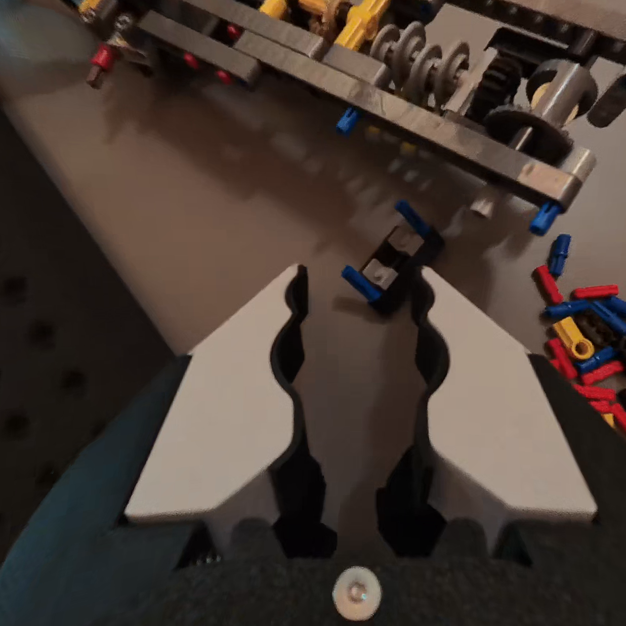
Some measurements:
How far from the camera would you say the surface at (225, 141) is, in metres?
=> Its depth is about 0.182 metres.
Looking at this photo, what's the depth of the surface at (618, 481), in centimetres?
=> Looks like 6.0 centimetres.
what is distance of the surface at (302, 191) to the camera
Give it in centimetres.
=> Somewhere near 17.2 centimetres.
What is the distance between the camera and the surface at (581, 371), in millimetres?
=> Around 134 millimetres.
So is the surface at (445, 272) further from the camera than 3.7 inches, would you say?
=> yes
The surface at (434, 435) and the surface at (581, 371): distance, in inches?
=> It comes to 3.8 inches.
